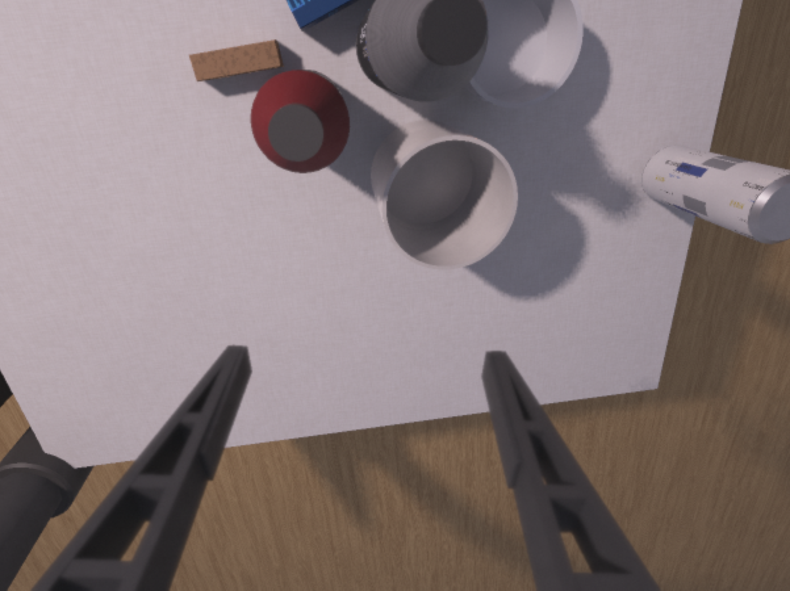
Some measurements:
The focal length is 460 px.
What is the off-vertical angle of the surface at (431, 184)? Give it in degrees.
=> About 90 deg
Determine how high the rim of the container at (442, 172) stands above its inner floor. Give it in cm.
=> About 10.1 centimetres
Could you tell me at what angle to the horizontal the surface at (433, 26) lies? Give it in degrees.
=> About 0 deg
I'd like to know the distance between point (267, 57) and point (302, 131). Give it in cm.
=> About 14.5 centimetres
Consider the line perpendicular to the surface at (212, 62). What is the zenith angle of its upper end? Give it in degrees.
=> About 0 deg
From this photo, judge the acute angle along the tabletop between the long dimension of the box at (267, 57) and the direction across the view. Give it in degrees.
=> About 8 deg
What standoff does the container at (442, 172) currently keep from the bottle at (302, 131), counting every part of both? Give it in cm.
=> About 3.6 centimetres
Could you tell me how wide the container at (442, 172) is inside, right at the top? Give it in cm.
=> About 9.3 centimetres
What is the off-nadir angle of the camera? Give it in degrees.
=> About 28 deg
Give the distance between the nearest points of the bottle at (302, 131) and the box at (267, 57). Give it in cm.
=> About 0.6 centimetres
